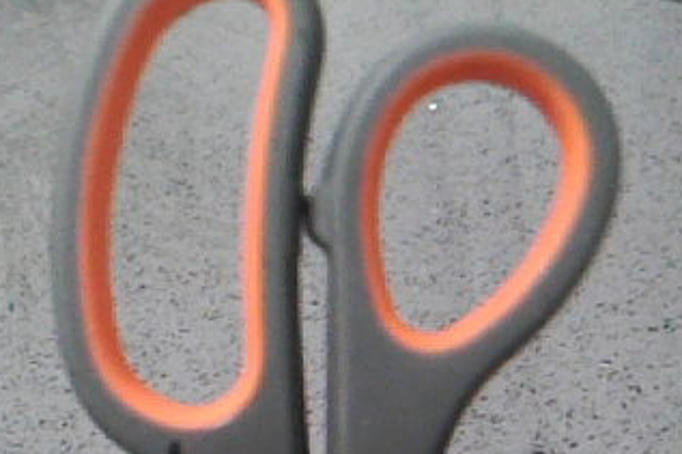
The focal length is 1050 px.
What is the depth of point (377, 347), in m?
0.105
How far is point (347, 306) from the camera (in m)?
0.105
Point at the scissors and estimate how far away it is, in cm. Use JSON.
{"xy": [401, 377], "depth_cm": 10.5}
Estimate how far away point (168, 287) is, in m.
0.390
